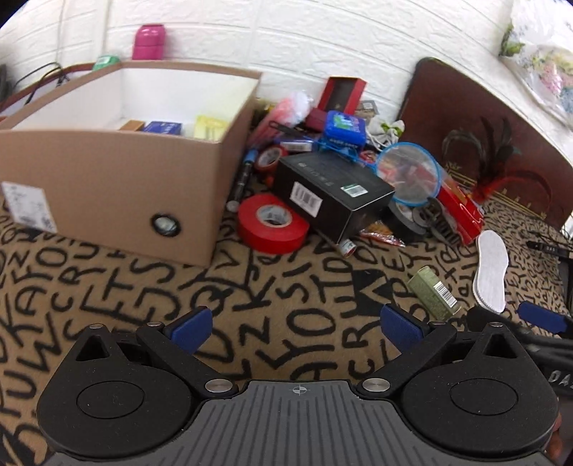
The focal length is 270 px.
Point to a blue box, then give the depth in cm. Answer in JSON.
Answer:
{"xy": [162, 126], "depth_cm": 35.1}

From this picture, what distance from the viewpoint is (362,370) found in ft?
0.622

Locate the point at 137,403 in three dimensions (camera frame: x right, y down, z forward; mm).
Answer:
(-38, 38, 47)

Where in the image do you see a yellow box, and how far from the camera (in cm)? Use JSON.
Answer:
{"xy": [210, 126], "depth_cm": 36.3}

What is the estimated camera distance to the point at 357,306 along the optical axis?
23.4cm

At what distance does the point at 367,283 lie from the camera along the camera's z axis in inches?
10.08

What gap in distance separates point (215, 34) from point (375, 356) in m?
0.552

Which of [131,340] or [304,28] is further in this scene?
[304,28]

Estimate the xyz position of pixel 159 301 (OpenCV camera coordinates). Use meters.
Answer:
(-0.110, 0.046, 0.189)

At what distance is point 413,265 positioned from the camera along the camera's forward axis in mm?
299

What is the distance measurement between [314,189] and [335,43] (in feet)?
1.155

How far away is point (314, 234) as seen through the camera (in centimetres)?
29.1

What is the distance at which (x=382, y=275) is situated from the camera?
27.0 centimetres

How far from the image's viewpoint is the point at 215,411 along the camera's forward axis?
0.163 ft

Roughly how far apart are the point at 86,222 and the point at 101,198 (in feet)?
0.132

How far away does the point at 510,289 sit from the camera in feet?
1.048

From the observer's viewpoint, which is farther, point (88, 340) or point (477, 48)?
point (477, 48)

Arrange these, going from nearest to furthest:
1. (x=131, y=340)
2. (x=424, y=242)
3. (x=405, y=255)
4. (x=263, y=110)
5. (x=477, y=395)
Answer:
(x=477, y=395) → (x=131, y=340) → (x=405, y=255) → (x=424, y=242) → (x=263, y=110)

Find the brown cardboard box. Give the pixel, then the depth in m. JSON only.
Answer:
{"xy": [118, 171], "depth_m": 0.155}

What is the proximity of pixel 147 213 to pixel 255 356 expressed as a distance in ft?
0.446
